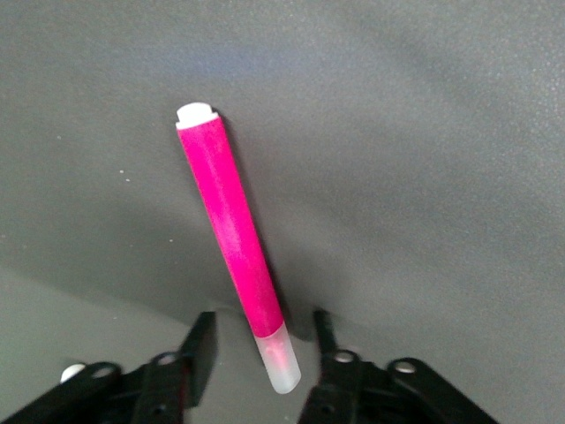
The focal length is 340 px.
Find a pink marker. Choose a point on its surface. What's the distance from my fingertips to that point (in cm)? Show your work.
Where the fingertips would meet: pixel (263, 345), depth ~ 16.4 cm
Pink marker: pixel (235, 244), depth ~ 13.2 cm
Ahead = object depth - fingertip depth = 13.2 - 16.4 = -3.2 cm
Right of the fingertips ~ -0.9 cm
Down from the fingertips ~ -5.1 cm
Total distance = sqrt(ahead**2 + right**2 + down**2) = sqrt((-3.2)**2 + (-0.9)**2 + (-5.1)**2) = 6.1 cm
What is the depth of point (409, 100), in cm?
11.2
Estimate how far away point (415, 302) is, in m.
0.144
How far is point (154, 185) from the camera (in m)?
0.139
